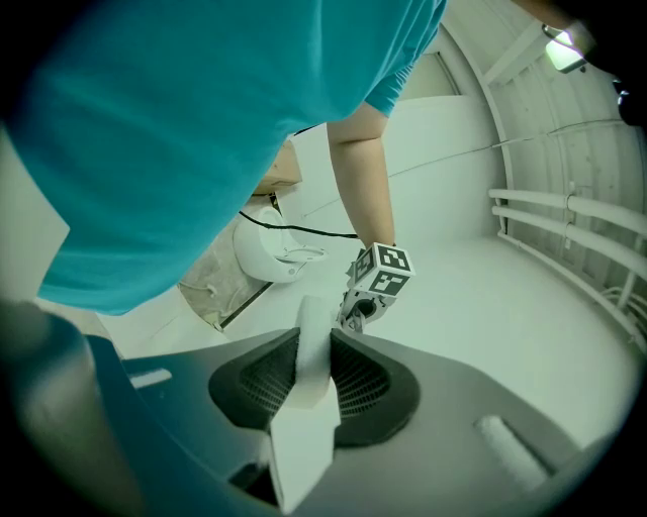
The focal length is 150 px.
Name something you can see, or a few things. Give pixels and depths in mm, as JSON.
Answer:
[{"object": "white toilet brush", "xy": [311, 344], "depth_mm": 99}]

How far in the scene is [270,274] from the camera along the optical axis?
122.6cm

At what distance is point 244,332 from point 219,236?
85.7 cm

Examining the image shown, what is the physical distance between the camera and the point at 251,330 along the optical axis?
0.985m

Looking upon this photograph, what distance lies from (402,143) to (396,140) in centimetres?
6.9

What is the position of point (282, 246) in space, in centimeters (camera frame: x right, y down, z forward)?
(-36.2, -7.6, 140.8)

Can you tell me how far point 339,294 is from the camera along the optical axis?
1.151 meters

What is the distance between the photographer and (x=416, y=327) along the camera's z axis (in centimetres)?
66.3

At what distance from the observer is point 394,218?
1528 mm

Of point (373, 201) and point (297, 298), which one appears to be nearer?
point (373, 201)

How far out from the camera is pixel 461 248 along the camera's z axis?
1171 mm

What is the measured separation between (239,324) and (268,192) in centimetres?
147.5

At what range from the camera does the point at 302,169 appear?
1.630m

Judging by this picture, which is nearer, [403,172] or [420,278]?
[420,278]

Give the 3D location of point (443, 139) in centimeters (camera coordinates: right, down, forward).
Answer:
(124.7, -117.6, 107.0)

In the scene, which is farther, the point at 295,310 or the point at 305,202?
the point at 305,202

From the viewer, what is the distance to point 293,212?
189.5 cm

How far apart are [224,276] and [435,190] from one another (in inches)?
87.48
